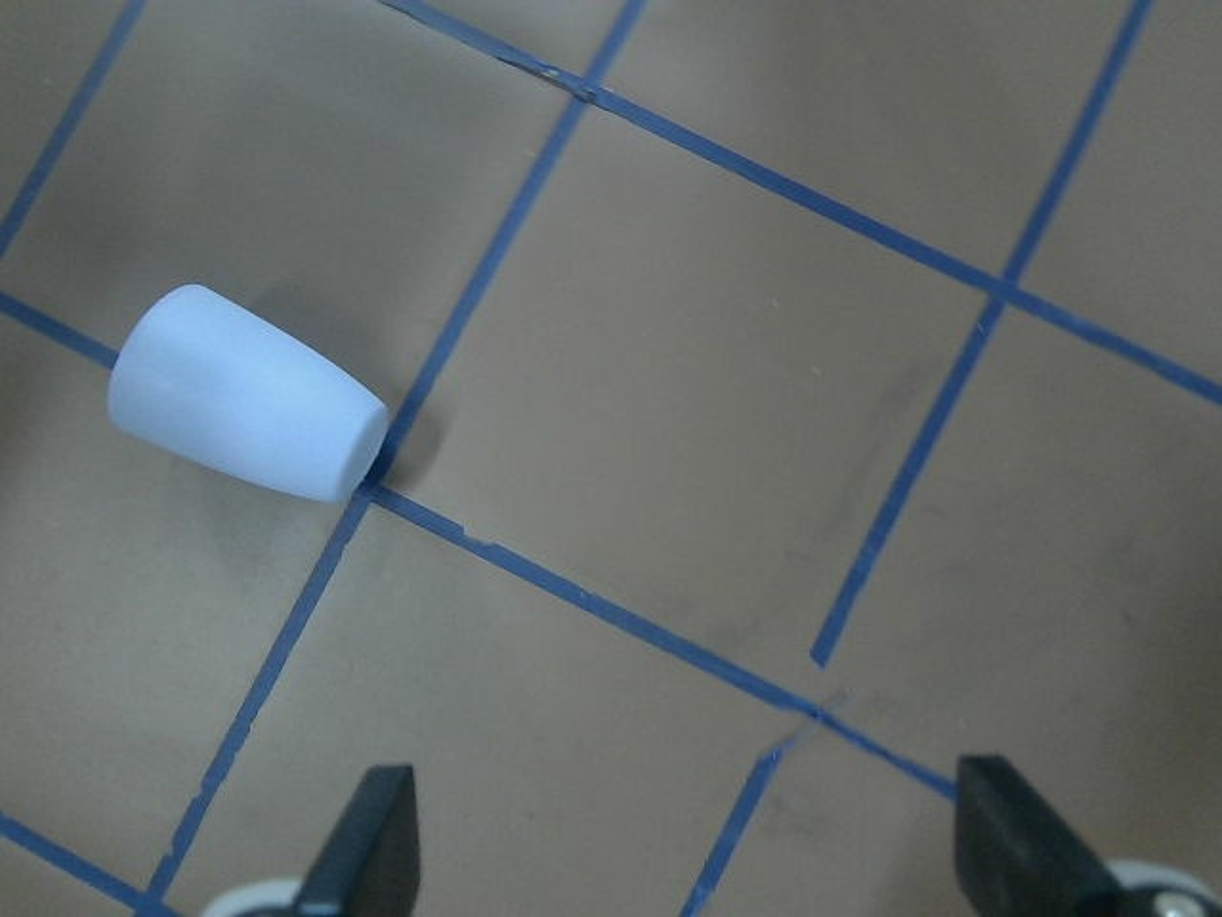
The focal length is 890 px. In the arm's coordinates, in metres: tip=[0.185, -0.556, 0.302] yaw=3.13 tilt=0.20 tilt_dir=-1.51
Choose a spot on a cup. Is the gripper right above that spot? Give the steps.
Cup: pixel (210, 383)
Going straight down, the gripper lands at: (653, 629)
Error right in the picture ≈ -0.202 m
Error up in the picture ≈ 0.122 m
Picture right, in the arm's axes = (cos(yaw), sin(yaw)) = (cos(3.13), sin(3.13)) = (-1.000, 0.012)
Picture up, in the arm's axes = (-sin(yaw), cos(yaw)) = (-0.012, -1.000)
Move = error right * picture right + error up * picture up = -0.202 * (-1.000, 0.012) + 0.122 * (-0.012, -1.000) = (0.201, -0.124) m
New position = tip + move = (0.185, -0.556) + (0.201, -0.124) = (0.386, -0.680) m
Length of the move = sqrt(0.201^2 + (-0.124)^2) = 0.236 m
Lined up (within 0.02 m)? 0.236 >= 0.02, so no
